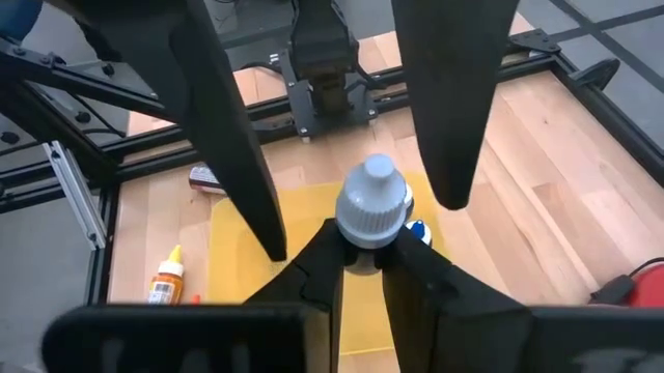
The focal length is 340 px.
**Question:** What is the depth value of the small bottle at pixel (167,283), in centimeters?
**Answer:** around 39.2 cm

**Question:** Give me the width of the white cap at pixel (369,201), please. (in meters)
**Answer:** around 0.017 m

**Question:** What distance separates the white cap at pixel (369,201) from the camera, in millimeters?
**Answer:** around 80 mm

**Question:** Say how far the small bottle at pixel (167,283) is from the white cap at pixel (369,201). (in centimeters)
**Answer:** around 38.8 cm

